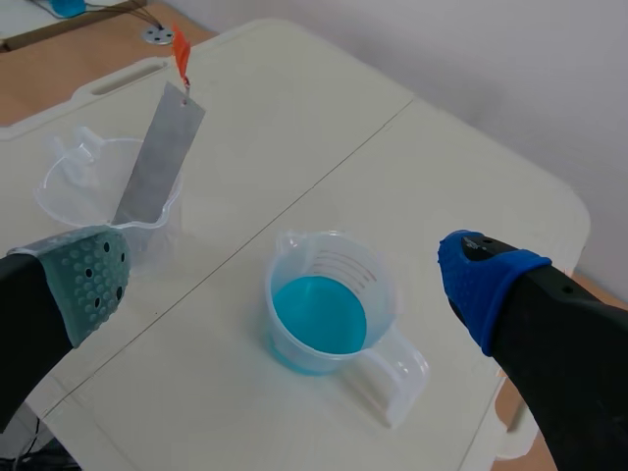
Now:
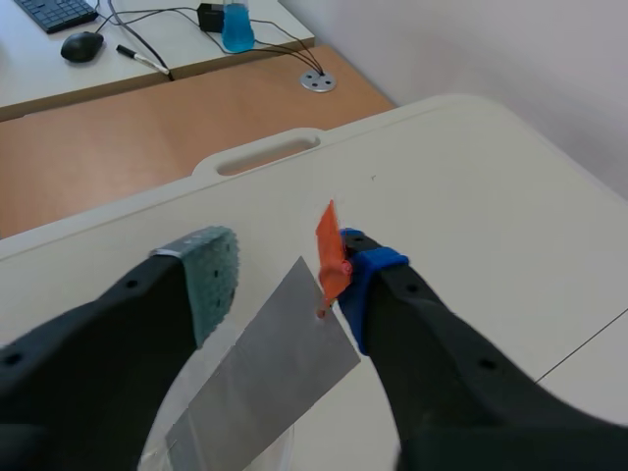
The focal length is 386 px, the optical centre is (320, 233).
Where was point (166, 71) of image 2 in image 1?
[1, 41]
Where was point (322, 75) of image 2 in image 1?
[161, 29]
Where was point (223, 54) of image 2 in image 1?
[56, 20]
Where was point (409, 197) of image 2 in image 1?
[240, 90]
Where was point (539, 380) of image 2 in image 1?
[334, 172]
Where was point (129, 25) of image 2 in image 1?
out of view
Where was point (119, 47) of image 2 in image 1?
out of view
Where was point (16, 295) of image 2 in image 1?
out of view
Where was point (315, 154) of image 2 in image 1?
[165, 72]
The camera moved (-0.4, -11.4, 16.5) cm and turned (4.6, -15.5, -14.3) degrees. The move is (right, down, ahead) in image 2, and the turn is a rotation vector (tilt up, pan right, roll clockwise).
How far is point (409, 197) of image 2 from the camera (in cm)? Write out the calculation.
In image 1: (240, 90)
Lens distortion: small
With the camera's turn undone = (240, 90) rotated by (-4.6, 15.5, 14.3) degrees = (378, 123)
Shift in y = 123 − 197 = -74 px
Pixels from centre = 123 − 233 = -110 px
Depth = (focal length × move down − pixels from centre × move ahead) / shift = (386 × (-11.4) − (-110) × 16.5) / (-74) = (-4400.4 − (-1815)) / (-74) = -2585.4 / (-74) = 34.9 cm
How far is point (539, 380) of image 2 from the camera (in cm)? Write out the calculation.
In image 1: (334, 172)
Lens distortion: small
With the camera's turn undone = (334, 172) rotated by (-4.6, 15.5, 14.3) degrees = (452, 220)
Shift in y = 220 − 380 = -160 px
Pixels from centre = 220 − 233 = -13 px
Depth = (focal length × move down − pixels from centre × move ahead) / shift = (386 × (-11.4) − (-13) × 16.5) / (-160) = (-4400.4 − (-214.5)) / (-160) = -4185.9 / (-160) = 26.2 cm
